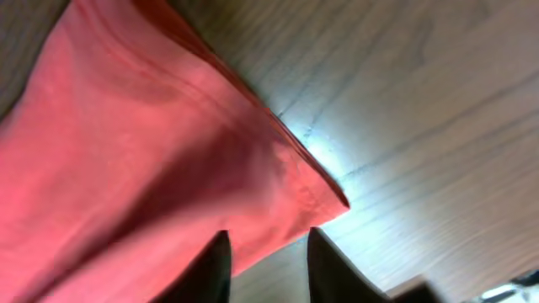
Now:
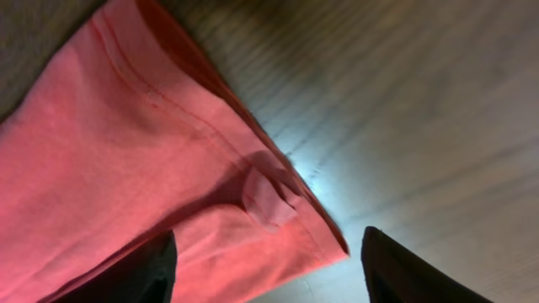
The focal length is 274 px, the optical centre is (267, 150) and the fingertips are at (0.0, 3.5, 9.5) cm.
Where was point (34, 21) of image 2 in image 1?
[26, 6]
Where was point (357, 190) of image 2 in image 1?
[353, 145]
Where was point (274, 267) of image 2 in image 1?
[280, 226]
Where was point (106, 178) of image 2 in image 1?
[110, 150]
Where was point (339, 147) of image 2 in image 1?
[331, 103]
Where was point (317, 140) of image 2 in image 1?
[308, 98]
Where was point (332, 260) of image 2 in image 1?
[333, 214]
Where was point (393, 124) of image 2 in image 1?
[382, 75]
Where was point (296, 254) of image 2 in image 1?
[298, 212]
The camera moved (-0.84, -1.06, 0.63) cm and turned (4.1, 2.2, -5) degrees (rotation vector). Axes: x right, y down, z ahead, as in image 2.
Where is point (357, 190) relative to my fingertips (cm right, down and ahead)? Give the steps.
In image 1: (353, 145)
Lens distortion: small
With the camera's turn undone = (353, 145) rotated by (-4.1, -2.2, 5) degrees = (341, 172)
Shift in y = 172 - 190 = -18 px
Pixels from centre = 172 - 150 = 22 px
Depth = (focal length × move down - pixels from centre × move ahead) / shift = (274 × (-1.06) - 22 × 0.63) / (-18) = (-290.44 - 13.86) / (-18) = -304.3 / (-18) = 16.9 cm
Right of the camera = (x - centre x) × depth / focal length = (357 - 267) × 16.9 / 274 = 5.6 cm
Down from the camera = (y - centre y) × depth / focal length = (190 - 150) × 16.9 / 274 = 2.5 cm
Offset = (right, down, depth) - fingertips = (5.6, 2.5, 16.9) - (0.0, 3.5, 9.5) = (5.6, -1.0, 7.4) cm
If I closed now, would that point be between the fingertips? no
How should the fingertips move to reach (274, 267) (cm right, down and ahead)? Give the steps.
In image 1: (280, 226)
Lens distortion: small
With the camera's turn undone = (280, 226) rotated by (-4.1, -2.2, 5) degrees = (262, 248)
Shift in y = 248 - 267 = -19 px
Pixels from centre = 248 - 150 = 98 px
Depth = (focal length × move down - pixels from centre × move ahead) / shift = (274 × (-1.06) - 98 × 0.63) / (-19) = (-290.44 - 61.74) / (-19) = -352.18 / (-19) = 18.5 cm
Right of the camera = (x - centre x) × depth / focal length = (274 - 267) × 18.5 / 274 = 0.5 cm
Down from the camera = (y - centre y) × depth / focal length = (267 - 150) × 18.5 / 274 = 7.9 cm
Offset = (right, down, depth) - fingertips = (0.5, 7.9, 18.5) - (0.0, 3.5, 9.5) = (0.5, 4.4, 9.0) cm
If I closed now, would that point be between the fingertips? no
